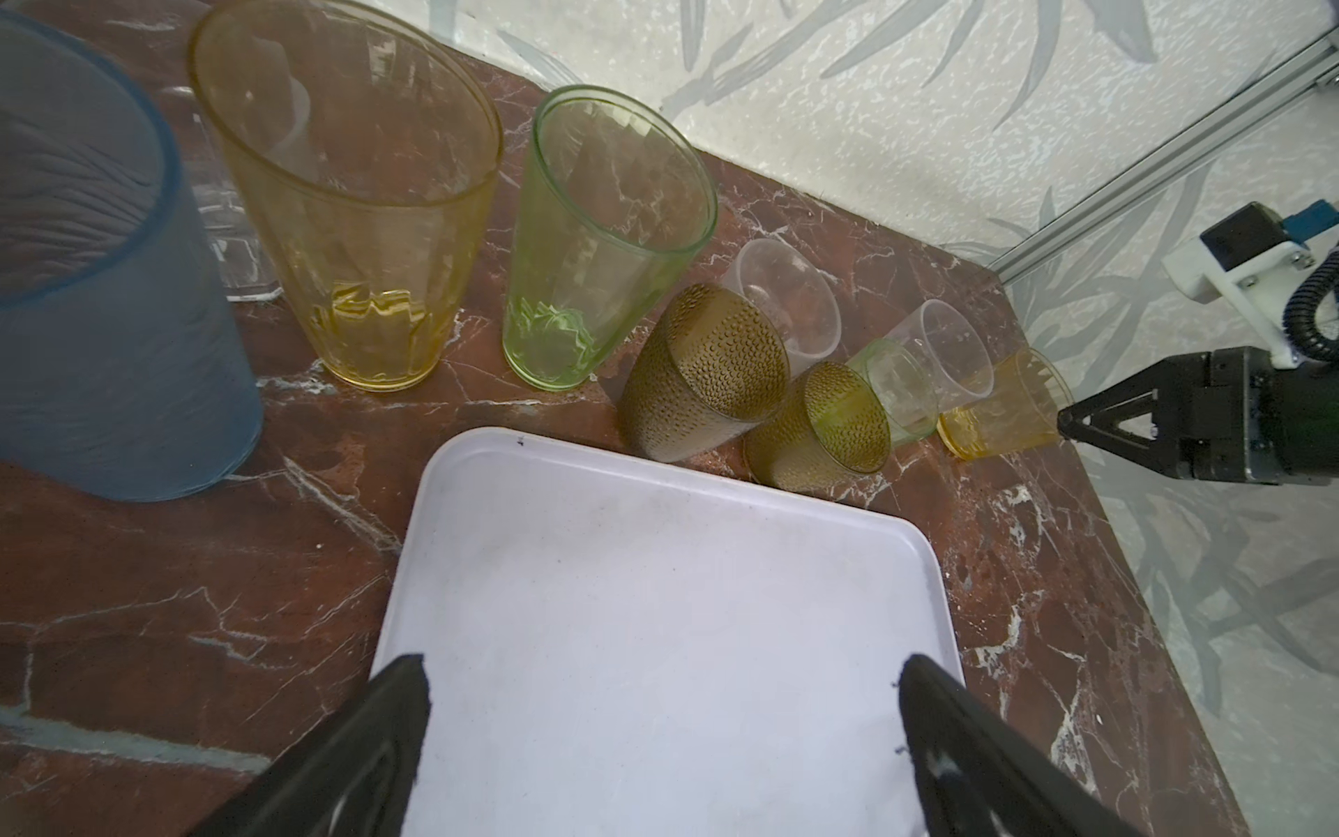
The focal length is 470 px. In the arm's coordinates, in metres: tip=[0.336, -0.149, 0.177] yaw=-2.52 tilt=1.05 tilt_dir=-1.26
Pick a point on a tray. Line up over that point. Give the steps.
Tray: pixel (662, 626)
Going straight down, the gripper lands at: (505, 689)
Error right in the picture ≈ 0.083 m
Error up in the picture ≈ 0.029 m
Picture right, in the arm's axes = (cos(yaw), sin(yaw)) = (cos(-2.52), sin(-2.52)) = (-0.813, -0.582)
Picture up, in the arm's axes = (-sin(yaw), cos(yaw)) = (0.582, -0.813)
Move = error right × picture right + error up × picture up = 0.083 × (-0.813, -0.582) + 0.029 × (0.582, -0.813) = (-0.051, -0.072) m
New position = tip + move = (0.336, -0.149) + (-0.051, -0.072) = (0.285, -0.221) m
Distance to move = √((-0.051)² + (-0.072)²) = 0.088 m
Lined up already (within 0.02 m)? 0.088 ≥ 0.02, so no
